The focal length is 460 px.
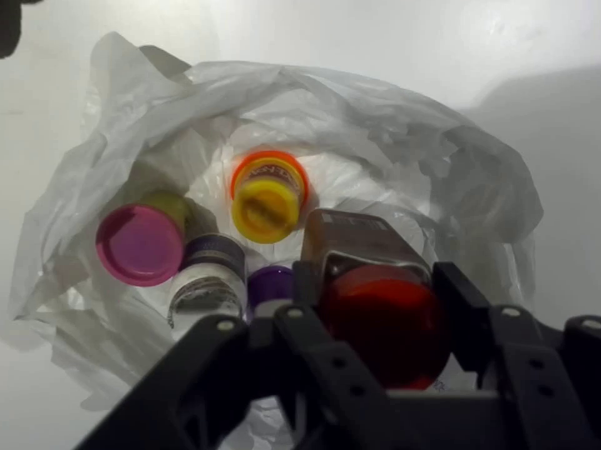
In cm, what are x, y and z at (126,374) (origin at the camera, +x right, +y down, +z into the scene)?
(-10.3, 8.8, 26.8)

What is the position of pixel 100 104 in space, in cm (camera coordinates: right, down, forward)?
(-12.5, -7.5, 28.6)

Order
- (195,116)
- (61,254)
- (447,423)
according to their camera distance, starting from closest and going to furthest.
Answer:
(447,423) → (195,116) → (61,254)

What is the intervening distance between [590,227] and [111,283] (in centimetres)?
32.9

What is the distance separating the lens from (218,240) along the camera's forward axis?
30.1cm

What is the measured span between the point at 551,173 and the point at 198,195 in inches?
9.28

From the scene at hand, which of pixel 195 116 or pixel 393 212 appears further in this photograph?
pixel 393 212

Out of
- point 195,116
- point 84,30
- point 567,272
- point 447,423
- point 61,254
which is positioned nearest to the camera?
point 447,423

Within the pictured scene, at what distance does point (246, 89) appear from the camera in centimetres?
22.6

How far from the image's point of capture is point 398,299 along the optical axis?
14.5 cm

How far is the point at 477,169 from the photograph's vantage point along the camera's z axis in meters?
0.252

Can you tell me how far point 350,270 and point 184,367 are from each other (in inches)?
2.87

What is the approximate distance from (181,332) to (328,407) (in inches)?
6.96

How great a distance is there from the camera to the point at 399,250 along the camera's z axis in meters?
0.177

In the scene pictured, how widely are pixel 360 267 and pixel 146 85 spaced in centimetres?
14.6

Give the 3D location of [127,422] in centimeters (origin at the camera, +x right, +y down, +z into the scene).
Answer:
(-3.2, 3.7, 8.5)

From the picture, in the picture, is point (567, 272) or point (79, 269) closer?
point (79, 269)

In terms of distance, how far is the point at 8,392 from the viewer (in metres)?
0.377

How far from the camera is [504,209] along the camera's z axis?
0.248 metres

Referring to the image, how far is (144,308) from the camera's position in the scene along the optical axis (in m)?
0.313

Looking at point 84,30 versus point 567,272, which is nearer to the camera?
point 84,30

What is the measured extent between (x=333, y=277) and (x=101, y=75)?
0.213 m

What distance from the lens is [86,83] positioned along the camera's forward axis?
0.287 m
